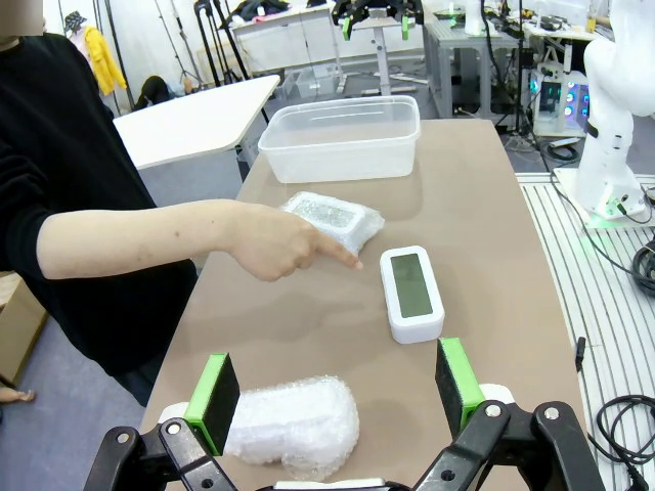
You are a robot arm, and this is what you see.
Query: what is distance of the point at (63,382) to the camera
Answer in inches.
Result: Depth: 63.1 in.
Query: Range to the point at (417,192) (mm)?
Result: About 700 mm from the camera.
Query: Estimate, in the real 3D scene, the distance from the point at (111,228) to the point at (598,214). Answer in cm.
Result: roughly 95.3 cm
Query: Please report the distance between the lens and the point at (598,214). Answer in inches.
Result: Around 28.4 in.
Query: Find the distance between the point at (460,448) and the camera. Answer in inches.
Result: 3.2 in.
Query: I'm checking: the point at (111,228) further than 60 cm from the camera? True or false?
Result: false
